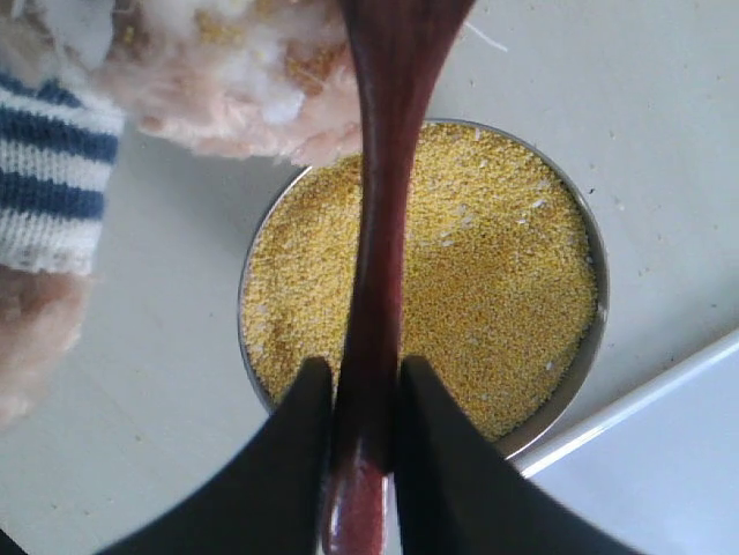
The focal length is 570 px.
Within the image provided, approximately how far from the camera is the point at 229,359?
289 millimetres

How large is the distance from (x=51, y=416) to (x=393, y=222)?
254 mm

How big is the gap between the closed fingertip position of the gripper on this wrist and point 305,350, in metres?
0.113

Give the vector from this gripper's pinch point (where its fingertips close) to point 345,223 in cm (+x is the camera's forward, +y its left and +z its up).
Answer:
(10.1, 0.8, 4.3)

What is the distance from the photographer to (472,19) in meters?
0.273

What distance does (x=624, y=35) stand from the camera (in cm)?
28.8

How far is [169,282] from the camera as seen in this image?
27.5 cm

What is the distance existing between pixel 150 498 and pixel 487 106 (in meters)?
0.265

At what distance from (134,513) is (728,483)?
0.355m

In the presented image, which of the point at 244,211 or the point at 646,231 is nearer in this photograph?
the point at 244,211

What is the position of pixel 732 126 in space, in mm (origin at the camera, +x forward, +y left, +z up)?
(310, -197, 68)

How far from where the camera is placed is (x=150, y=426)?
290mm

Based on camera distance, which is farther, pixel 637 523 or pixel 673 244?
pixel 637 523

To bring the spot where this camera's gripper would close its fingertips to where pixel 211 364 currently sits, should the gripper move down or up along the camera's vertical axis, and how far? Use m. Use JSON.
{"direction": "down", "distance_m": 0.024}

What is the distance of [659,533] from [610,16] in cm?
31.1

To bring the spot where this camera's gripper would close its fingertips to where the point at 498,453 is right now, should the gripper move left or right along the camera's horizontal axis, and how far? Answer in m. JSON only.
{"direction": "right", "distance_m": 0.020}

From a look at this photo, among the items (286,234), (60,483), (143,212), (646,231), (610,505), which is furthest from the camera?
(610,505)

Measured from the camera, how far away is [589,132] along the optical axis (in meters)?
0.296

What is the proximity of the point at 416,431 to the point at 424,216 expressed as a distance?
0.497 feet

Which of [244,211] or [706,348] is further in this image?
[706,348]

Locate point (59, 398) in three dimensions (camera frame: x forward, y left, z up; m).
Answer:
(0.279, 0.150, -0.071)

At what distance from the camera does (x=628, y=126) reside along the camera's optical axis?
30.0 cm

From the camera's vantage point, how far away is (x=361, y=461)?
0.332 ft

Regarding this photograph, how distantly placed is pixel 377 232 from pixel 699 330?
30.5 cm

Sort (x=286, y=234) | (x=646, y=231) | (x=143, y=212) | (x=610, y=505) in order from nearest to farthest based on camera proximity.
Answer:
(x=286, y=234) → (x=143, y=212) → (x=646, y=231) → (x=610, y=505)

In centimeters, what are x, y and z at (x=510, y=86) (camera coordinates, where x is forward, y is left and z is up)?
(28.4, -7.1, 8.3)

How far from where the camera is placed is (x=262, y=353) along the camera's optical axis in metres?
0.230
